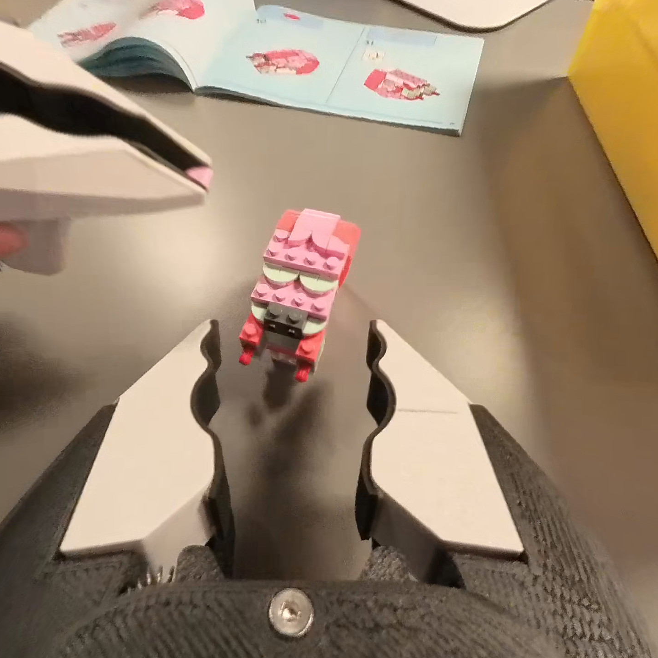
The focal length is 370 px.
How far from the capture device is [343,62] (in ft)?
1.01

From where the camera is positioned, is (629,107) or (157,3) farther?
(157,3)

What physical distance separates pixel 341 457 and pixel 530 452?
0.08 metres

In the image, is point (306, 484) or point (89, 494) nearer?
point (89, 494)

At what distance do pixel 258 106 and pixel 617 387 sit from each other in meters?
0.28

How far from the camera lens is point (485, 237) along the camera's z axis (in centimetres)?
21.9

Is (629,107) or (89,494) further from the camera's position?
(629,107)

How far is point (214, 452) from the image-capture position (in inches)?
2.97

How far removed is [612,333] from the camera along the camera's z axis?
0.623 feet

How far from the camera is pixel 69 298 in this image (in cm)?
18.7

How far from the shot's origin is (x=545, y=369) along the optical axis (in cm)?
17.8

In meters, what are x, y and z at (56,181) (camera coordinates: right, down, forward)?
(-0.073, -0.038, 0.094)

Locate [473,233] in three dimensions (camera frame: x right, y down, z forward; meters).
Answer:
(0.078, -0.051, 0.221)

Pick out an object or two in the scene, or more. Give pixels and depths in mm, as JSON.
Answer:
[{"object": "small brick model", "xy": [300, 287], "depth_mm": 151}, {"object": "small pink brick", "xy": [199, 175], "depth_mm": 123}, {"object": "grey table", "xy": [450, 249], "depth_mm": 214}, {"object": "open light-blue booklet", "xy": [331, 59], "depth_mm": 308}]

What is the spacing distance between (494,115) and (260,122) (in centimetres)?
16.0

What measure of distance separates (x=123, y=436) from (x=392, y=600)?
63 millimetres

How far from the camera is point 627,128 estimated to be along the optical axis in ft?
0.77

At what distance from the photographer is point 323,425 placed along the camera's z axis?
0.523 ft
